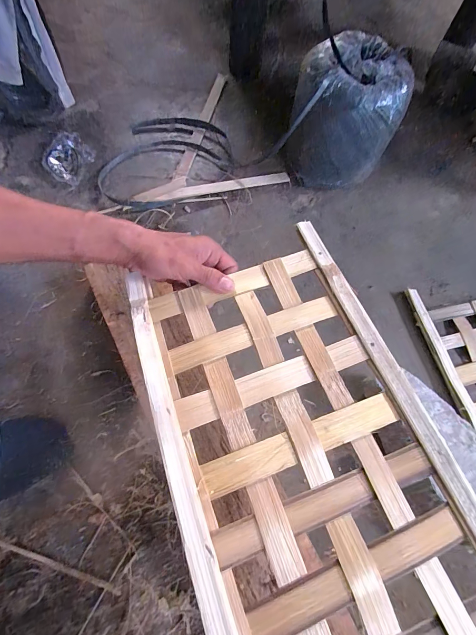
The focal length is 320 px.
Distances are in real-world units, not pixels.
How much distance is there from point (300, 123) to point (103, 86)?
0.494 metres

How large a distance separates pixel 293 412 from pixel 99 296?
1.098ft

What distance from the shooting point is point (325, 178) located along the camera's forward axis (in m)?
0.622

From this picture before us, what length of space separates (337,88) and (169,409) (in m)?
0.520

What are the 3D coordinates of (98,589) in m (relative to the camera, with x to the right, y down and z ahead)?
(-0.161, 0.314, 0.371)

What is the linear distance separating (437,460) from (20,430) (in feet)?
1.603

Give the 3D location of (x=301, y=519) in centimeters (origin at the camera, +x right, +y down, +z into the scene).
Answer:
(5.1, 16.4, 26.0)

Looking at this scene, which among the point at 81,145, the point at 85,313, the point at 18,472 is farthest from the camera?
the point at 81,145

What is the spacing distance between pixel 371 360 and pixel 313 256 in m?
0.132

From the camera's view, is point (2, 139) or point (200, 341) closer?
point (200, 341)

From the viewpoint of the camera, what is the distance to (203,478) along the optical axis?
270mm

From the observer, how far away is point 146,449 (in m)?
0.434

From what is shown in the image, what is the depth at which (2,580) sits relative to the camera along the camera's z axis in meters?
0.369

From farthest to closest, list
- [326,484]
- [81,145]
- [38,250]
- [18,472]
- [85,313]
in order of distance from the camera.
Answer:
[81,145]
[85,313]
[18,472]
[38,250]
[326,484]

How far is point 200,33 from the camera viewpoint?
0.784 metres

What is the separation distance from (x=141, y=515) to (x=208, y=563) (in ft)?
0.649

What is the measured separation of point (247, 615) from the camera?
0.764 ft

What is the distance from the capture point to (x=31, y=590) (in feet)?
1.209

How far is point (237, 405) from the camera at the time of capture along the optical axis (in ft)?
0.974

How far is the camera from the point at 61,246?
318 millimetres

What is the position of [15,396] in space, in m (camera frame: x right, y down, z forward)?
(-0.311, 0.110, 0.451)

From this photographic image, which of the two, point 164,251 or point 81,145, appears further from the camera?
point 81,145

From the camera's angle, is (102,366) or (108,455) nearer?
(108,455)
